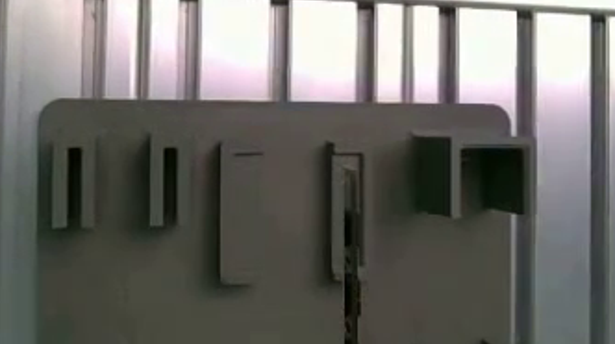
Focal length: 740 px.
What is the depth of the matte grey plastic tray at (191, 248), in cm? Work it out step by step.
Actual span ~ 20.5 cm
Opposite edges: (39, 310), (510, 310)
Span in pixels = 510 - 39 = 471 px
Depth = focal length * actual span / span in pixels = 740 * 20.5 / 471 = 32.2 cm
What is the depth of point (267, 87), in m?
0.32
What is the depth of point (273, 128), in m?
0.31
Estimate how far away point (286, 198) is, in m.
0.32
